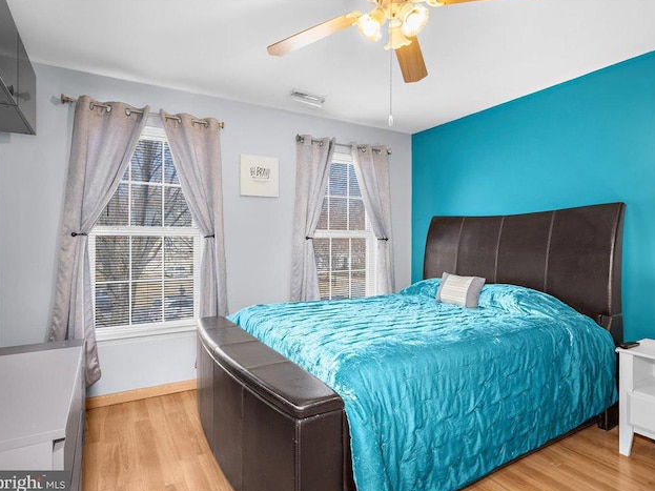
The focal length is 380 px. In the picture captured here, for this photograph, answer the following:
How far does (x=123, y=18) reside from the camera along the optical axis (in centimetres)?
224

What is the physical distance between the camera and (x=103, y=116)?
9.71 feet

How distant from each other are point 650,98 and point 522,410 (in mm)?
2345

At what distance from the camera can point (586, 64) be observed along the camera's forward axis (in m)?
2.83

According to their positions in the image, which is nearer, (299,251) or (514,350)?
(514,350)

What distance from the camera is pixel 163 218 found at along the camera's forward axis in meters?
3.30

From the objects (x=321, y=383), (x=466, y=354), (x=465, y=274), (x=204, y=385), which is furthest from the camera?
(x=465, y=274)

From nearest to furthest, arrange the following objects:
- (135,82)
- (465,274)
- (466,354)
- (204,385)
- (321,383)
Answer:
(321,383)
(466,354)
(204,385)
(135,82)
(465,274)

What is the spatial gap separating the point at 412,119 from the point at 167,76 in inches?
97.6

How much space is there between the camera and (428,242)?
4.22m

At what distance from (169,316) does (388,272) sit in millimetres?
2374

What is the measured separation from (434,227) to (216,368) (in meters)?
2.89

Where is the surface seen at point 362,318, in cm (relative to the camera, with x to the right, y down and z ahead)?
(23, 49, 256)

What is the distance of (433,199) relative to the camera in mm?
4442

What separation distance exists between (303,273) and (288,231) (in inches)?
18.1

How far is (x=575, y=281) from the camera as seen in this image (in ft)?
9.38

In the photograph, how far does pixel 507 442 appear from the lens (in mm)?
2022

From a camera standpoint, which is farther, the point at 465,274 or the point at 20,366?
the point at 465,274

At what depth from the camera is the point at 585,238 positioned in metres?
2.85

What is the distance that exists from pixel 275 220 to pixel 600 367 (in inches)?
113

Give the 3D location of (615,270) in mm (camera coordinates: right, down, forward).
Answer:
(2036, 179, 2681)

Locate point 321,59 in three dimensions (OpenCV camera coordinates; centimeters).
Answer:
(-5, -136, 276)
